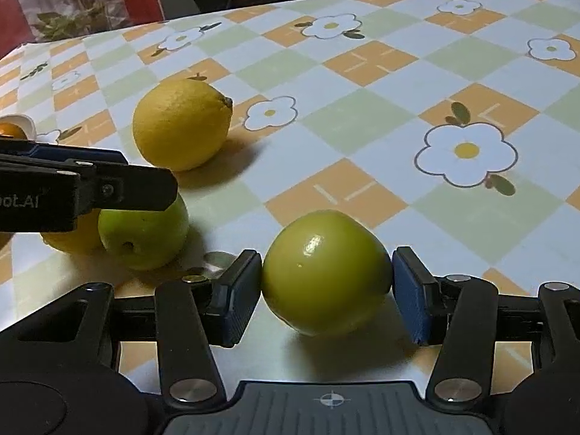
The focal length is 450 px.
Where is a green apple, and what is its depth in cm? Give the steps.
Pixel: (325, 266)
Opposite edges: (275, 239), (376, 311)
Size in the image = sqrt((376 - 275)^2 + (311 - 239)^2) = 124 px
Real size: about 3.9 cm
Depth = focal length * real size / size in the image = 450 * 3.9 / 124 = 14.2 cm
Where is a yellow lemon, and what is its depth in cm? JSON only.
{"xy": [80, 242], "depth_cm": 21.8}
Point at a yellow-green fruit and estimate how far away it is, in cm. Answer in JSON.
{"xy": [181, 122], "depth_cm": 25.1}
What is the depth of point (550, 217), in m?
0.20
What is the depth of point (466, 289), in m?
0.09
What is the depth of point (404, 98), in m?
0.30
